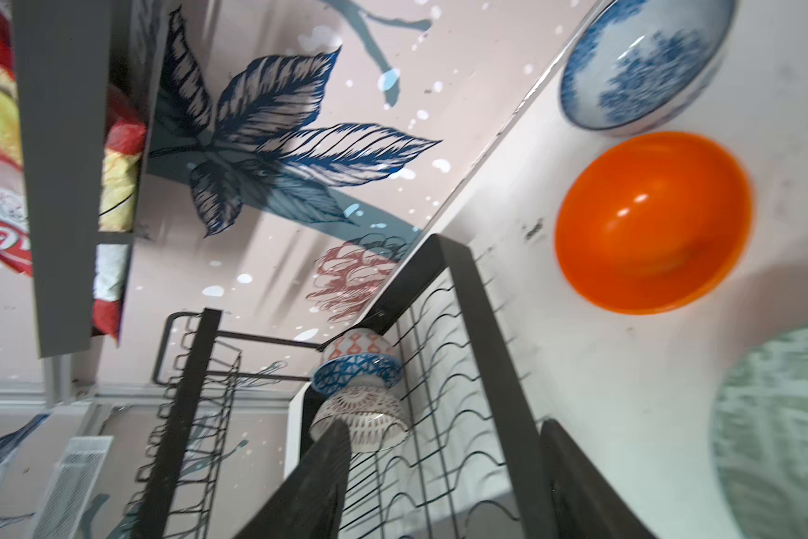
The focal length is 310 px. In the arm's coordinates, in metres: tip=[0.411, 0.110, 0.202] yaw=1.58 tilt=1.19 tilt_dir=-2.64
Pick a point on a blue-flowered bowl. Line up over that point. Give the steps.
Blue-flowered bowl: at (646, 57)
Going straight down, the gripper lands at: (671, 439)
Error right in the image ≈ 0.069 m (measured parallel to the ground, though from here the point appears left of the landing spot)
Error up in the image ≈ 0.268 m
Image right, in the arm's axes = (cos(yaw), sin(yaw)) = (cos(1.58), sin(1.58)) = (-0.009, 1.000)
Image up, in the arm's axes = (-sin(yaw), cos(yaw)) = (-1.000, -0.009)
Move = error right × image right + error up × image up = 0.069 × (-0.009, 1.000) + 0.268 × (-1.000, -0.009) = (-0.269, 0.067) m
Goal = tip + move = (0.411, 0.110) + (-0.269, 0.067) = (0.142, 0.177) m
Distance to move = √((-0.269)² + 0.067²) = 0.277 m
Lined up before the move (within 0.02 m)? 0.277 ≥ 0.02, so no
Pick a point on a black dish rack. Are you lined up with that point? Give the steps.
Black dish rack: at (475, 477)
Going straight down, the gripper lands at: (671, 439)
Error right in the image ≈ -0.162 m
Error up in the image ≈ -0.030 m
Image right, in the arm's axes = (cos(yaw), sin(yaw)) = (cos(1.58), sin(1.58)) = (-0.009, 1.000)
Image up, in the arm's axes = (-sin(yaw), cos(yaw)) = (-1.000, -0.009)
Move = error right × image right + error up × image up = -0.162 × (-0.009, 1.000) + (-0.030) × (-1.000, -0.009) = (0.031, -0.162) m
Goal = tip + move = (0.411, 0.110) + (0.031, -0.162) = (0.442, -0.052) m
Distance to move = √(0.031² + (-0.162)²) = 0.165 m
Lined up (within 0.02 m)? 0.165 ≥ 0.02, so no
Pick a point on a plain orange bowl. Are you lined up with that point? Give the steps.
Plain orange bowl: at (655, 214)
Going straight down, the gripper lands at: (671, 439)
Error right in the image ≈ 0.039 m (measured parallel to the ground, though from here the point appears left of the landing spot)
Error up in the image ≈ 0.130 m
Image right, in the arm's axes = (cos(yaw), sin(yaw)) = (cos(1.58), sin(1.58)) = (-0.009, 1.000)
Image up, in the arm's axes = (-sin(yaw), cos(yaw)) = (-1.000, -0.009)
Move = error right × image right + error up × image up = 0.039 × (-0.009, 1.000) + 0.130 × (-1.000, -0.009) = (-0.130, 0.038) m
Goal = tip + move = (0.411, 0.110) + (-0.130, 0.038) = (0.281, 0.148) m
Distance to move = √((-0.130)² + 0.038²) = 0.135 m
Lined up (within 0.02 m)? 0.135 ≥ 0.02, so no
